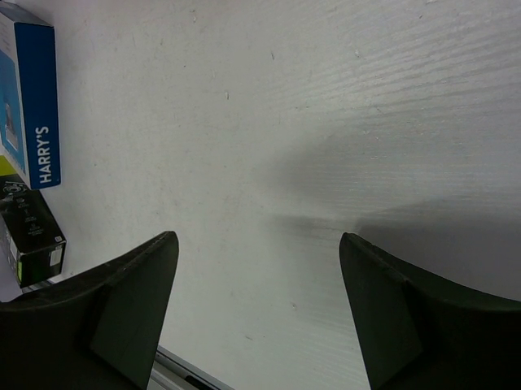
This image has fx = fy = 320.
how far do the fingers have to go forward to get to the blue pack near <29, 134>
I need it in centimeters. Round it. approx. 20 centimeters
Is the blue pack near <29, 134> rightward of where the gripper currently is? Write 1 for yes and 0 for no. 0
